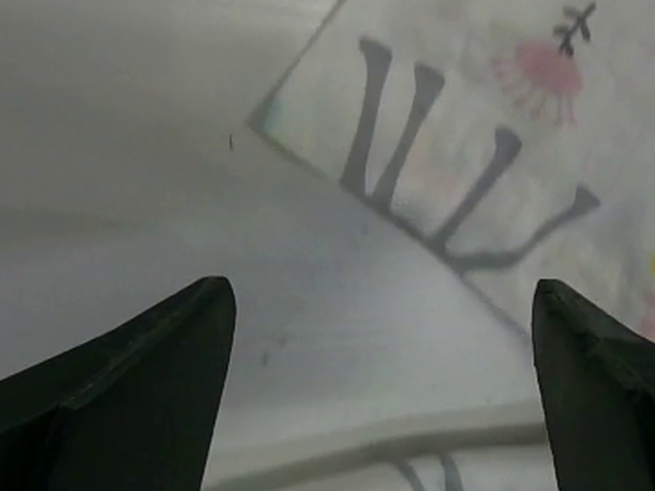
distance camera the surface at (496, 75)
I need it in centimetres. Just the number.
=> 16.2
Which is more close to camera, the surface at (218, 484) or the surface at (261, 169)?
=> surface at (261, 169)
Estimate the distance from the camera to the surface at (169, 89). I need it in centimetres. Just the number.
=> 15.1
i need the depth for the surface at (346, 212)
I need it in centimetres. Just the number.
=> 16.8
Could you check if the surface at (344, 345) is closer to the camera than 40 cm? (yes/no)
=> Yes.
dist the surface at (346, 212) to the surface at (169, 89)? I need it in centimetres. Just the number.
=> 4.8
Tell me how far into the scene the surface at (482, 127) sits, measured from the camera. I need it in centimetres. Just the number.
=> 16.6
